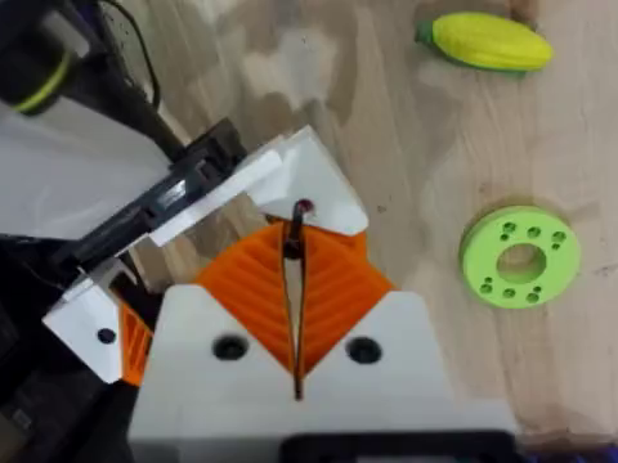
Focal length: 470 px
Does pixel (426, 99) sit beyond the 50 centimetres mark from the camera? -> No
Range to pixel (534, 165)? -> 37.9 centimetres
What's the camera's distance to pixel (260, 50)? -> 36.1 centimetres
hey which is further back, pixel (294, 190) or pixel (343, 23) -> Pixel (343, 23)
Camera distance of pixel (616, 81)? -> 34.9 centimetres
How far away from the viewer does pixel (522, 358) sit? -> 45.4 centimetres
